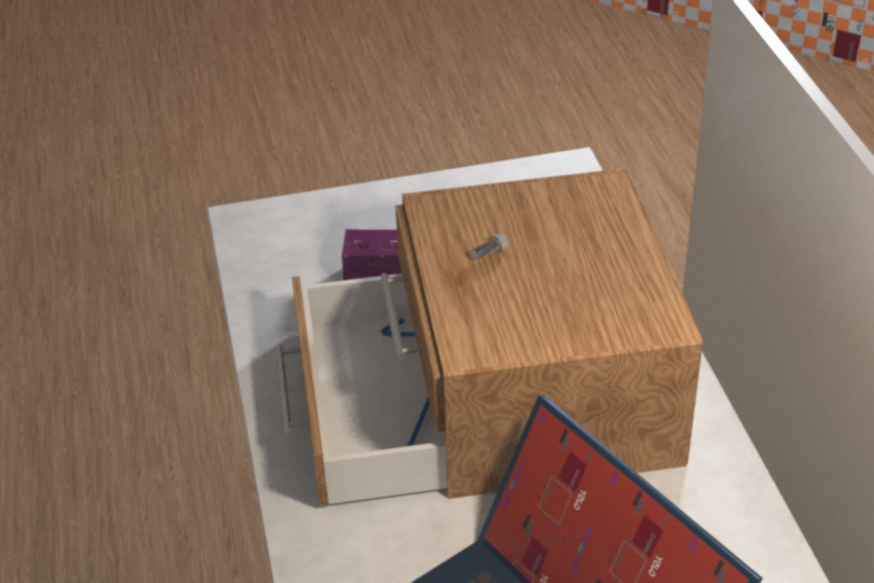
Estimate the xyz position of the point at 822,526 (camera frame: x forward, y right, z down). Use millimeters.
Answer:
(2267, 614, 373)

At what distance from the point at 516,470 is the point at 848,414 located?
2.047ft

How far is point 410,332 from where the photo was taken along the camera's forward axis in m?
2.086

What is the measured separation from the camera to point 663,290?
183.1cm

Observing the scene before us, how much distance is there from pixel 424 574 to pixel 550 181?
595 millimetres

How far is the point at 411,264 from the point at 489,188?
0.621 feet

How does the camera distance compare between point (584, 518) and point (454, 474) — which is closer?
point (584, 518)

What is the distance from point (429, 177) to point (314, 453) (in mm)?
752

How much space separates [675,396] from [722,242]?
2.465 ft

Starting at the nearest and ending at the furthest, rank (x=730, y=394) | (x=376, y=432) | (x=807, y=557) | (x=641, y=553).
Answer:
1. (x=641, y=553)
2. (x=807, y=557)
3. (x=376, y=432)
4. (x=730, y=394)

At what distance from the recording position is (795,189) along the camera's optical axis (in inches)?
84.75

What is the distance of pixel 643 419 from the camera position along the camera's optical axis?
5.978ft

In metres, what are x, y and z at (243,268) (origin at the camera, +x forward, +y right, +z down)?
(2.239, -0.304, -0.037)

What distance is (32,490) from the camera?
2917 mm

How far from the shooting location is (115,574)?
9.008 ft

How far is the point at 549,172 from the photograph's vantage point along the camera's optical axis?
2411mm

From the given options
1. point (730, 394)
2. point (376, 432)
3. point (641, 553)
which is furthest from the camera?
point (730, 394)

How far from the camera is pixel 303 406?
200.0 cm

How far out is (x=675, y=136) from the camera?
3823 mm

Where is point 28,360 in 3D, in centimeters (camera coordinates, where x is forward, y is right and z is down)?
(321.9, -92.3, 15.5)

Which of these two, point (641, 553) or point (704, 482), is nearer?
point (641, 553)

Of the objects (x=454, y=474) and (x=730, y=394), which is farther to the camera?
(x=730, y=394)

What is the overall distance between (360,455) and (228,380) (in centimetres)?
139.0
